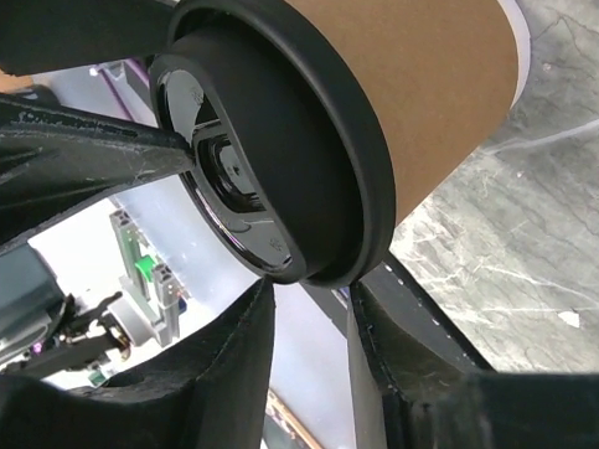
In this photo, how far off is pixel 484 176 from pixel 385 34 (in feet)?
0.340

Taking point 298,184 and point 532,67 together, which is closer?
point 298,184

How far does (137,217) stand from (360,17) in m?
0.719

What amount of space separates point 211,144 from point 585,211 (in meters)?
0.135

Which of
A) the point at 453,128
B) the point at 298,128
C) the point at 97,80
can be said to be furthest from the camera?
the point at 97,80

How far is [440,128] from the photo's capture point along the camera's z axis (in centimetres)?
12.7

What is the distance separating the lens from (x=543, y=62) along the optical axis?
6.17 inches

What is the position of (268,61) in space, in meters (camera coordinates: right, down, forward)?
(-0.007, -0.036, 0.109)

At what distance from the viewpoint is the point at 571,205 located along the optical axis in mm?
175

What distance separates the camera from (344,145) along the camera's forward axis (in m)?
0.112

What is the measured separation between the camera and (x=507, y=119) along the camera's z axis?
0.586 feet

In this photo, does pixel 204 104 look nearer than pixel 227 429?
No

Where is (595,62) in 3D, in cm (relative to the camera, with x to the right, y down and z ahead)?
(9.1, -5.0, 14.4)

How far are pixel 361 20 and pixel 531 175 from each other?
10.4 cm

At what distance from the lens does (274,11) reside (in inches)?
4.13

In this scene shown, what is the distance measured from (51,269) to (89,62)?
7.847 feet

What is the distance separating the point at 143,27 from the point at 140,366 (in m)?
0.123

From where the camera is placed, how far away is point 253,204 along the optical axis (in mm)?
136

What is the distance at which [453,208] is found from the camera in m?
0.225

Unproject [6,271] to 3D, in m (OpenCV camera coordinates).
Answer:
(-1.315, 0.210, 2.256)

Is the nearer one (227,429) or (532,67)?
(227,429)

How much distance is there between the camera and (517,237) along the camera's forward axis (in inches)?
8.00

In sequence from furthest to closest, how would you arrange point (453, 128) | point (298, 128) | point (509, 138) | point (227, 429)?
point (509, 138) → point (453, 128) → point (298, 128) → point (227, 429)
